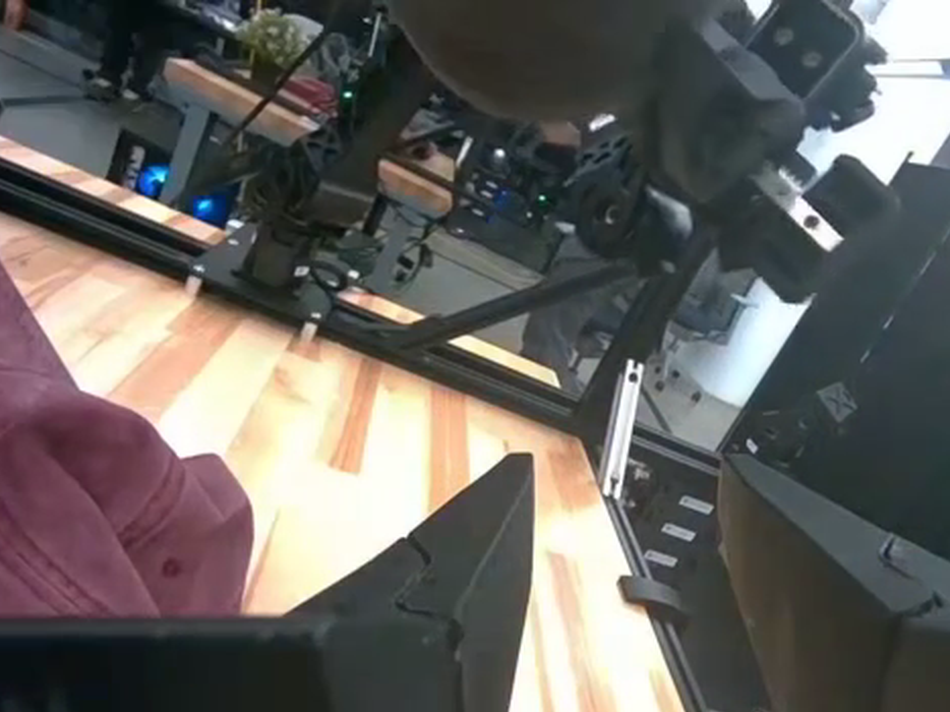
[INFO] the pink-maroon cloth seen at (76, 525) up/down from approach axis (gripper frame): Down 8.5 centimeters
[INFO] the pink-maroon cloth distance from viewpoint: 25.0 centimeters
[INFO] lateral correction for the pink-maroon cloth: Left 20.0 centimeters
